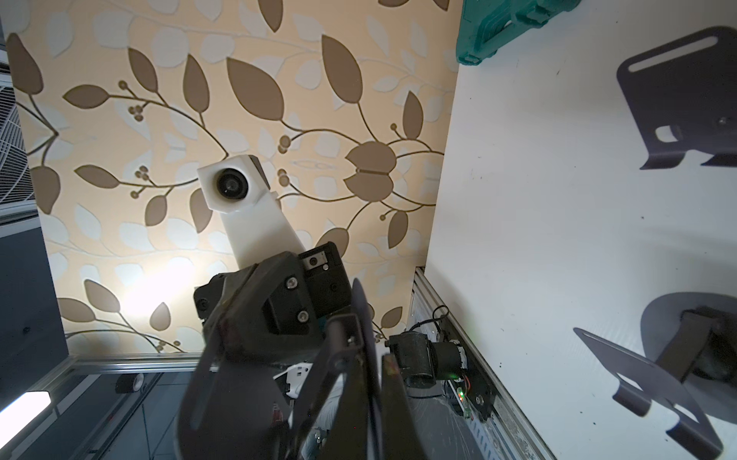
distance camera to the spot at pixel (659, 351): 0.222 m
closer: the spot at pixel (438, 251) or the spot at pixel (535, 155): the spot at pixel (535, 155)
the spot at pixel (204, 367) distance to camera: 0.095 m
